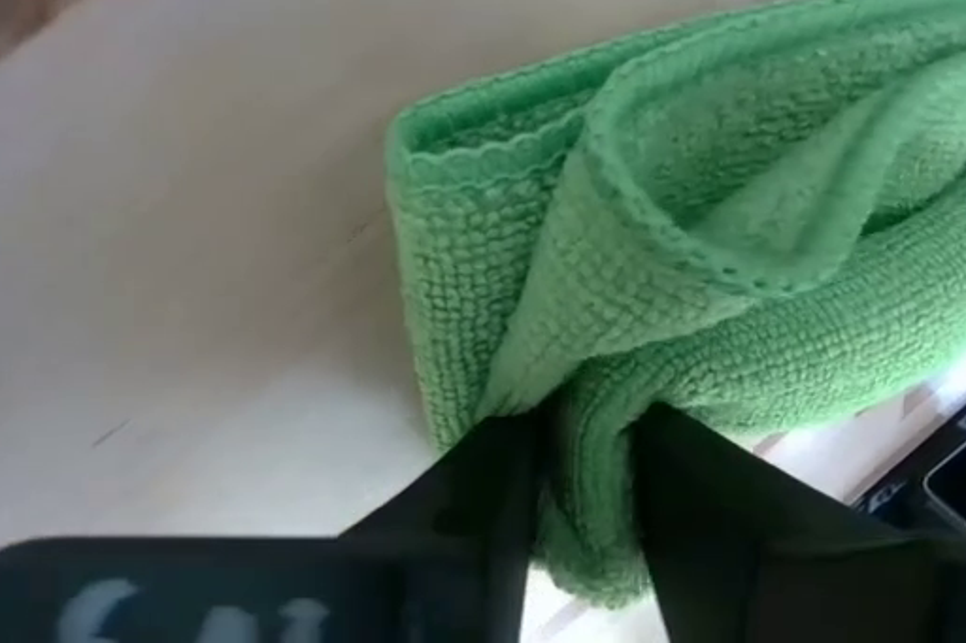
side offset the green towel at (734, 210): right by 2.1 centimeters
